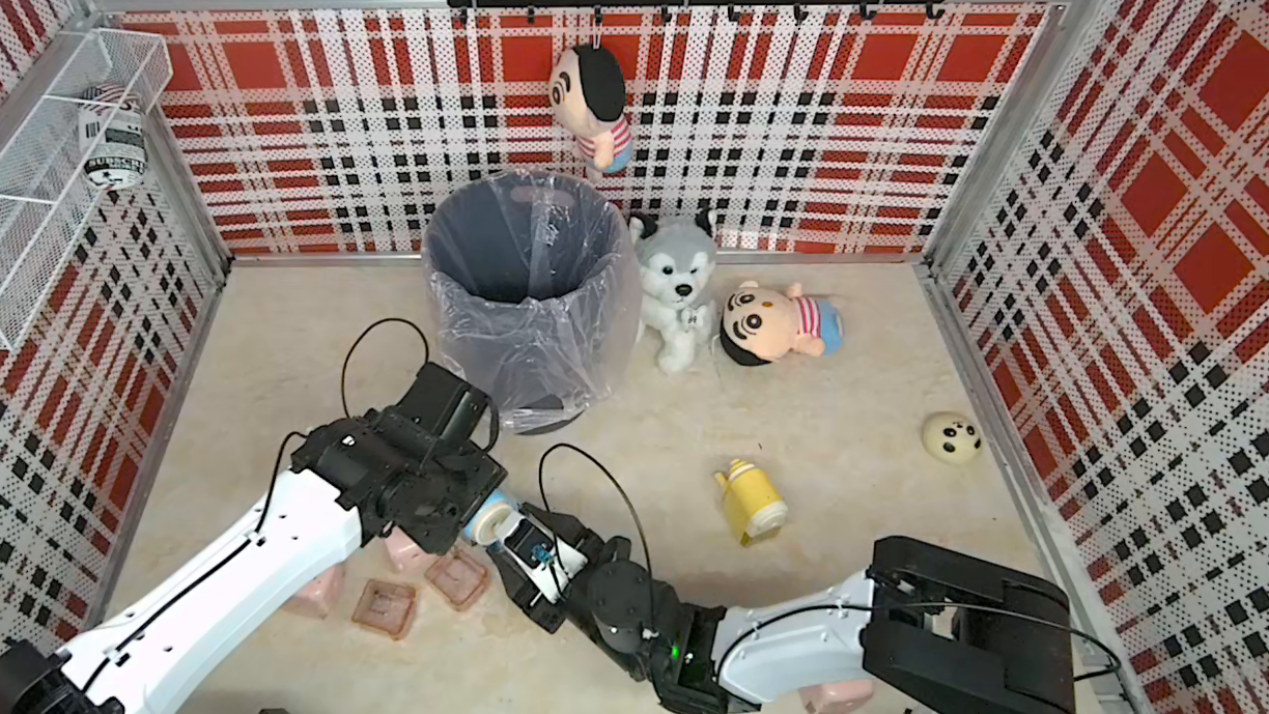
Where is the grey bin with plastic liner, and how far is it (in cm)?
(533, 278), 99.0 cm
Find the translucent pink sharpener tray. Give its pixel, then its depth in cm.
(388, 609), 87.9 cm
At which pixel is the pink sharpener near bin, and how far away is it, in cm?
(410, 559), 86.1 cm
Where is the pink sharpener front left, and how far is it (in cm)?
(317, 597), 82.4 cm
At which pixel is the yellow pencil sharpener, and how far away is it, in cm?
(755, 506), 88.5 cm
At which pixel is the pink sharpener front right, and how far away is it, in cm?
(841, 698), 76.2 cm
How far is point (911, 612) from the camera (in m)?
0.51
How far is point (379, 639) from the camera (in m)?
0.85
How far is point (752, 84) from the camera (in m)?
1.05
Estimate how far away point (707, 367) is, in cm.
110.6
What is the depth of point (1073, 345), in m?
0.97
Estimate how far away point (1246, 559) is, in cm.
73.6
